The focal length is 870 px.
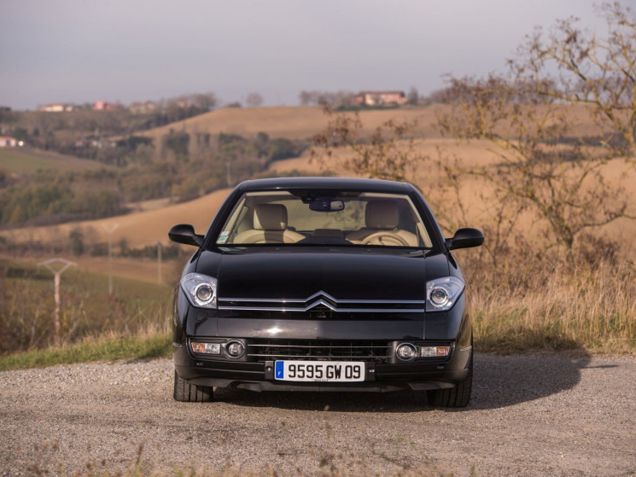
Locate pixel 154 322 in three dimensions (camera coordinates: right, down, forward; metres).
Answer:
(-2.05, 1.05, 10.96)

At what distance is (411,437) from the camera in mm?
4956

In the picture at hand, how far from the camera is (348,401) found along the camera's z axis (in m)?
6.21

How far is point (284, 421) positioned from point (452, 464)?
1.32 meters

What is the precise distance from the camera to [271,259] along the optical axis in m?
5.80

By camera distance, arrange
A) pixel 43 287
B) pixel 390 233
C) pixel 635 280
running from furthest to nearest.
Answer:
1. pixel 43 287
2. pixel 635 280
3. pixel 390 233

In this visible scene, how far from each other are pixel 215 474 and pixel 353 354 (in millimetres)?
1523

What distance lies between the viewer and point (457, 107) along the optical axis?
1532cm

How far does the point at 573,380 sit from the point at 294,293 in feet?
9.80

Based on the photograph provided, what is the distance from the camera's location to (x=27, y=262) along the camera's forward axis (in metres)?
70.6

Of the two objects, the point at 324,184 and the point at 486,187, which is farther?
the point at 486,187

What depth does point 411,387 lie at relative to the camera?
212 inches

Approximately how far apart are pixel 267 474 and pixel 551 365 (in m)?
4.61

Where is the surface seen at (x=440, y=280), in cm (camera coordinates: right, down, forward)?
(79, 27, 562)

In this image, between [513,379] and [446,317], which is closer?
[446,317]

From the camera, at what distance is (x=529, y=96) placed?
15.1 meters

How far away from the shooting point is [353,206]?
11589 mm

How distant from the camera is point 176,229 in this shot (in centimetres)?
655

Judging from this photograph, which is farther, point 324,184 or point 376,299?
point 324,184

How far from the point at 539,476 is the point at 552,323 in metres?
5.46

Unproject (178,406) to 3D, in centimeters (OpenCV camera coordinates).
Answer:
(-93, 113, 586)

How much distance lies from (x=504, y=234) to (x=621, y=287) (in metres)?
4.24

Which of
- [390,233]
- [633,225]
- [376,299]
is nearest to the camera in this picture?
[376,299]
